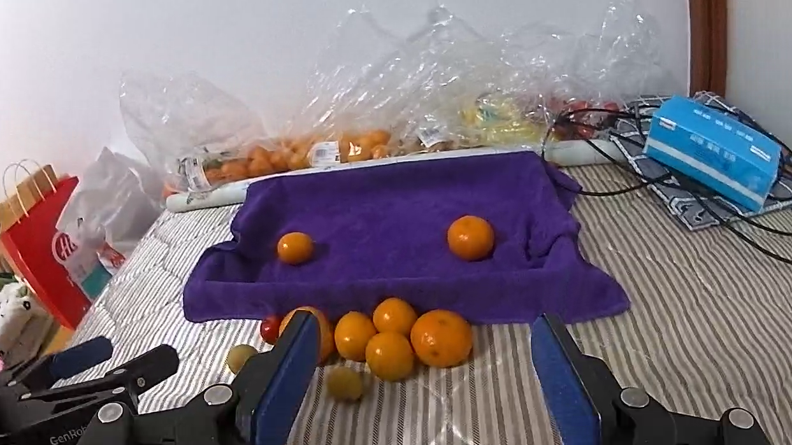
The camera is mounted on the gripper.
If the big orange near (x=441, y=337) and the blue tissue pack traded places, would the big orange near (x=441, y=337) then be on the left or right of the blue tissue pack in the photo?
right
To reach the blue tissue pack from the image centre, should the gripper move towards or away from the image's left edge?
away from
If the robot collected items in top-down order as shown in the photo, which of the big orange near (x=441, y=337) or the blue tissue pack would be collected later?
the big orange
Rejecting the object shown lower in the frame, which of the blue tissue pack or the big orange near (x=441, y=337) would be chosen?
the blue tissue pack
